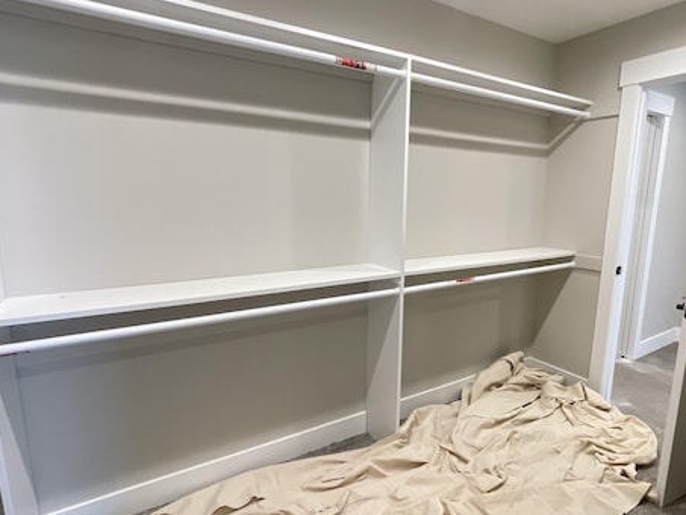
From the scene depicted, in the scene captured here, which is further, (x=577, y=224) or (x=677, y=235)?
(x=677, y=235)

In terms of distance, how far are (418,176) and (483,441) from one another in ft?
4.81

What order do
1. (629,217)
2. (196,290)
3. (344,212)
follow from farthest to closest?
(629,217) → (344,212) → (196,290)

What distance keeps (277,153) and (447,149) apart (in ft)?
3.43

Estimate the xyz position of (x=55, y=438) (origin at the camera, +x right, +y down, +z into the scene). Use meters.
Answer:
(-1.08, 0.68, 1.55)

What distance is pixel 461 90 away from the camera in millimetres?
1970

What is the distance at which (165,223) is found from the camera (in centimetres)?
164

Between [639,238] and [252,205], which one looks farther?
[639,238]

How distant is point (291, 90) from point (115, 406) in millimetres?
1511

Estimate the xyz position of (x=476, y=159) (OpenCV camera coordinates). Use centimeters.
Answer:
(82, -60, 245)

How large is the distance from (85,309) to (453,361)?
208 cm

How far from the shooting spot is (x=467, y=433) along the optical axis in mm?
2104

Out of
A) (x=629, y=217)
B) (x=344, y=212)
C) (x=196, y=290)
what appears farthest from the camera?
(x=629, y=217)

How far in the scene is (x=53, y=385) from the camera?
1.53 meters

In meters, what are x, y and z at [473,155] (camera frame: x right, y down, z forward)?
(0.80, -0.62, 2.44)

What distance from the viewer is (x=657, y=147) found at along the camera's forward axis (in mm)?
3127

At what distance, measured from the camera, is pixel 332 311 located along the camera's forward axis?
2079 mm

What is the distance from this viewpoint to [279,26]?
4.79 feet

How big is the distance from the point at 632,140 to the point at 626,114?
157 millimetres

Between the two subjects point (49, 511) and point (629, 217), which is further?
point (629, 217)

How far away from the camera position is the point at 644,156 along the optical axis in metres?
3.13

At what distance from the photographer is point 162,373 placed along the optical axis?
5.61ft

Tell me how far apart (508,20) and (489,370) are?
2.15m
